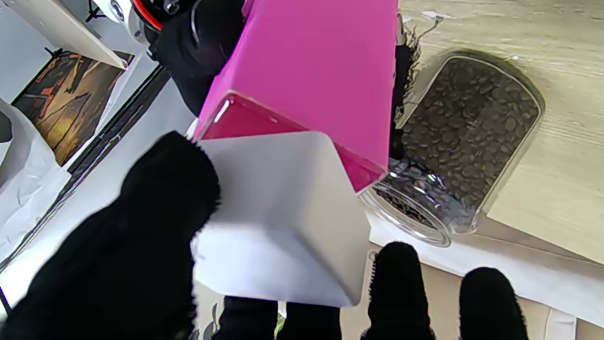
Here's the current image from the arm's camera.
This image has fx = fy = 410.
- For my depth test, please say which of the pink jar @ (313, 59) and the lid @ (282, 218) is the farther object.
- The pink jar.
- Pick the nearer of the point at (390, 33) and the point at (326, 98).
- The point at (326, 98).
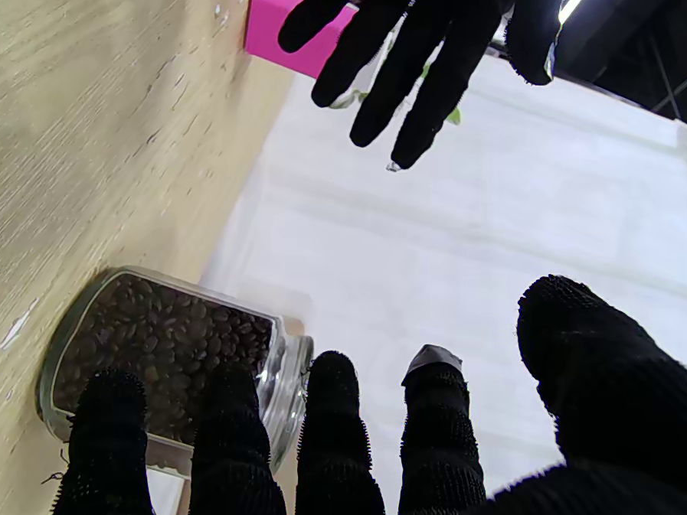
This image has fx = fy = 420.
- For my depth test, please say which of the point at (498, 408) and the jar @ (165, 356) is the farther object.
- The point at (498, 408).
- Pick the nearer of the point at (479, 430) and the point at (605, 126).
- The point at (479, 430).
